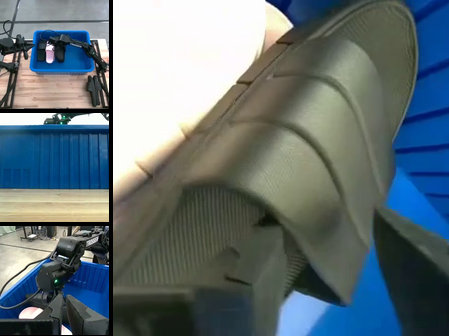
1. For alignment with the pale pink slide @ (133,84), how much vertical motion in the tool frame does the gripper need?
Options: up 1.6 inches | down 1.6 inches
up 1.6 inches
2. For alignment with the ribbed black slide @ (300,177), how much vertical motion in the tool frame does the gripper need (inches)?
up 0.6 inches
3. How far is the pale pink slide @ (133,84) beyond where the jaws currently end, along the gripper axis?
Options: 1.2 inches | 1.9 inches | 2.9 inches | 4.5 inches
1.9 inches
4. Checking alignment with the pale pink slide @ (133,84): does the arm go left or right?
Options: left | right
left
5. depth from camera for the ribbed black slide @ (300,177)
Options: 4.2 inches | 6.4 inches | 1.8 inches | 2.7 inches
4.2 inches
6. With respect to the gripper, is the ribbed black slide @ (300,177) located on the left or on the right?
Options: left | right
left
